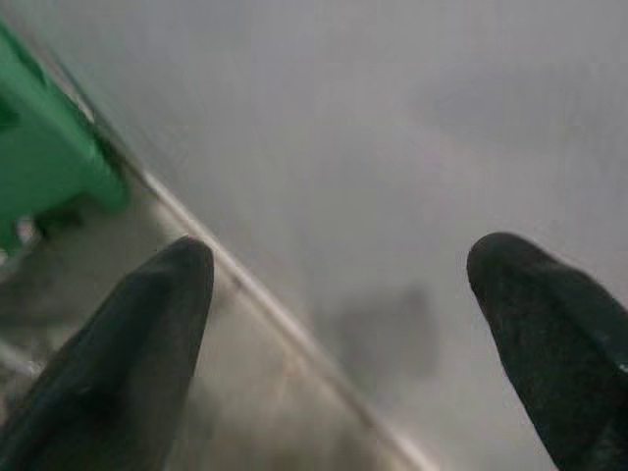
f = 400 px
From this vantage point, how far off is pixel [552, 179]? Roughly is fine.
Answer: ~12 cm.
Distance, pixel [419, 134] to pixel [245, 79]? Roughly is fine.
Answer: ~14 cm.
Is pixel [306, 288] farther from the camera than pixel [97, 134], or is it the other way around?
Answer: Pixel [97, 134].
